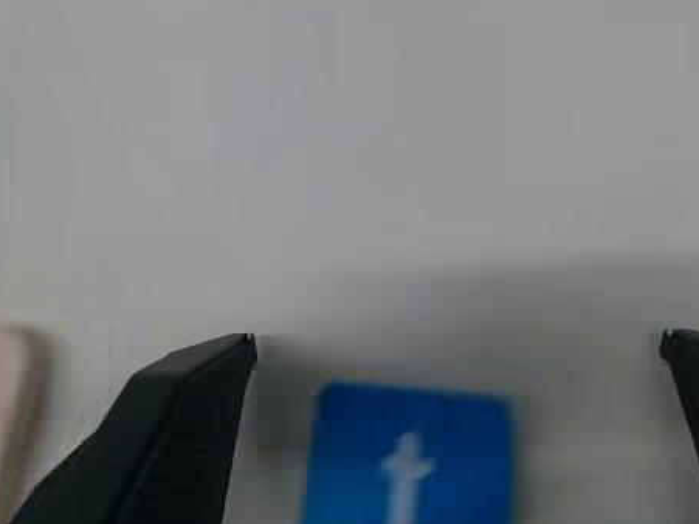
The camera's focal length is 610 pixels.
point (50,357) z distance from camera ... 11.8cm.
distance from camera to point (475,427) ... 9.7cm.
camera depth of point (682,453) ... 10.3cm.
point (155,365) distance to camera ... 8.2cm.
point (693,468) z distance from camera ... 10.2cm.
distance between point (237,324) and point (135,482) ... 5.9cm.
